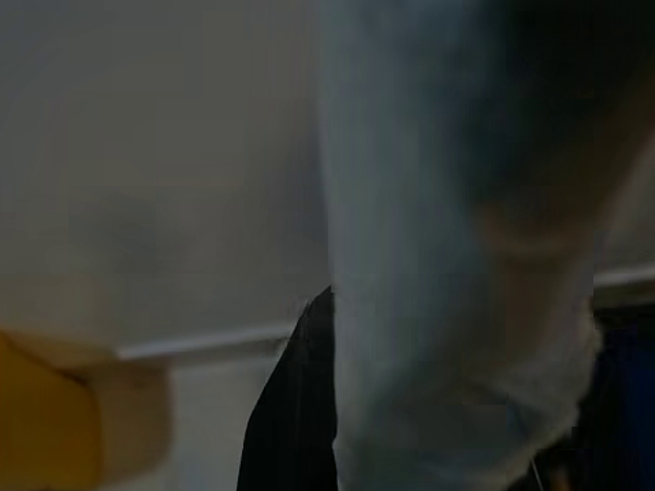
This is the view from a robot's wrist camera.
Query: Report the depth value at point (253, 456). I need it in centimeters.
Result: 6.9 cm
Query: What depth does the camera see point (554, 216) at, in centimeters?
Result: 5.4 cm
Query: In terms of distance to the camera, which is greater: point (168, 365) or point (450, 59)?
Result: point (168, 365)
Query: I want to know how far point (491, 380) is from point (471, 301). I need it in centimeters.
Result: 1.0 cm
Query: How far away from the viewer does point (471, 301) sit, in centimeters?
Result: 5.7 cm
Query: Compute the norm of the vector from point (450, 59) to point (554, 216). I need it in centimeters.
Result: 1.9 cm
